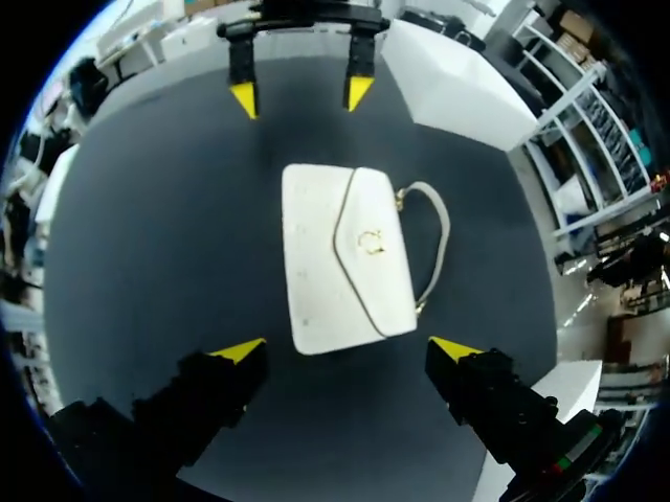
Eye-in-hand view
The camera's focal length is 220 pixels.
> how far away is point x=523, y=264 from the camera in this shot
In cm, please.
35.0 cm.
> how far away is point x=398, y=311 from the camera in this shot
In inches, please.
8.6 in.
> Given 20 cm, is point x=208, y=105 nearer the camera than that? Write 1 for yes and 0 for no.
0
